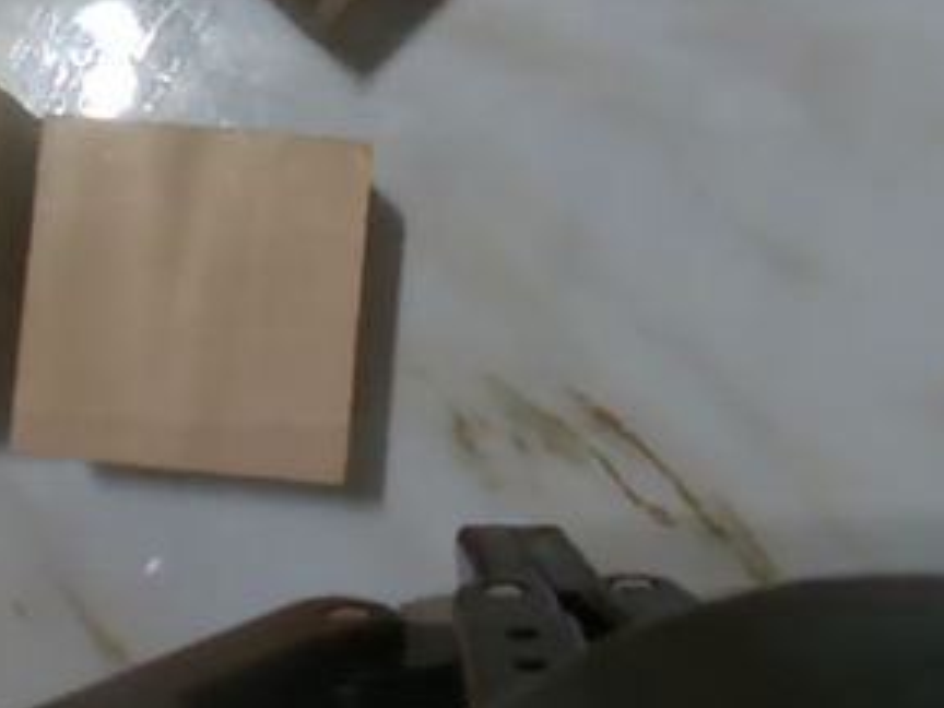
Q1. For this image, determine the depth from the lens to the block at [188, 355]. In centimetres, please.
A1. 25.7 cm

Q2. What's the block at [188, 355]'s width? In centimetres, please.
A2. 5.7 cm

